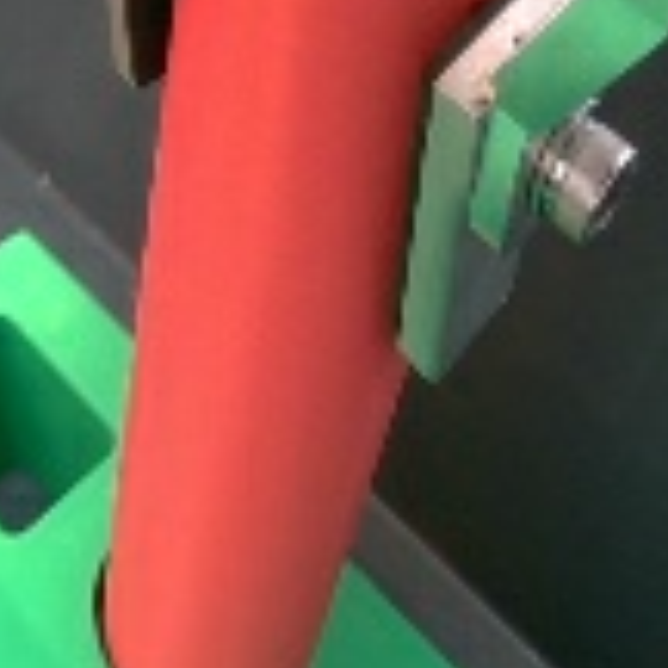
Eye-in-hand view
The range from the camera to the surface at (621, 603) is 26.5 centimeters.
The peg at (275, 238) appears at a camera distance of 13.8 centimeters.
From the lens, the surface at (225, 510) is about 16.6 centimeters away.
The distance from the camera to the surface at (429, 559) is 29.5 centimeters.
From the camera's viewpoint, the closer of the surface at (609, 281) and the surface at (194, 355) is the surface at (194, 355).
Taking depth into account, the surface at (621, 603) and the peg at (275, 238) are 16.5 centimeters apart.
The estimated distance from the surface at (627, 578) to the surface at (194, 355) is 15.4 centimeters.
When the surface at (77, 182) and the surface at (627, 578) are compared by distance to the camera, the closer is the surface at (627, 578).
